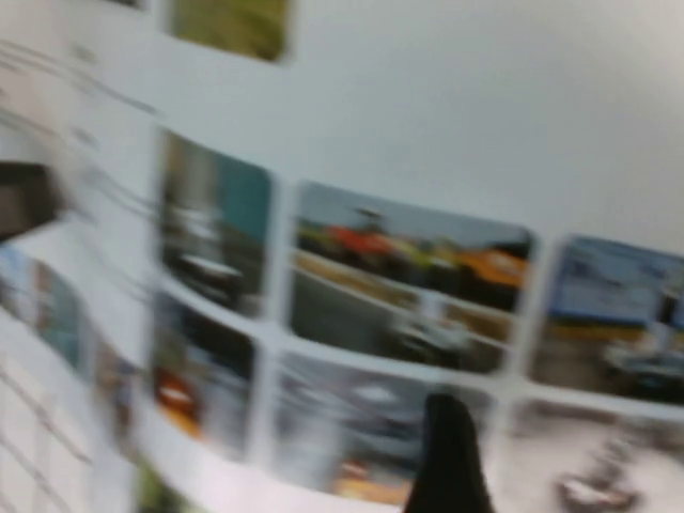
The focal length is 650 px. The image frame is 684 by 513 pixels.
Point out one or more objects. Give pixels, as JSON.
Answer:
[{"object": "photo page", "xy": [406, 267]}]

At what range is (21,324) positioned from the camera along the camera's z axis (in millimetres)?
311

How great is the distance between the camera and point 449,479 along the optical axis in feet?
0.286

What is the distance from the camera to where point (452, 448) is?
95 millimetres

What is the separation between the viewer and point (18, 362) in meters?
0.324

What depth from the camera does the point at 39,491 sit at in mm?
334

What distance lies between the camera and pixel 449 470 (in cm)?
8.9

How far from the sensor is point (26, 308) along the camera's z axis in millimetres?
302
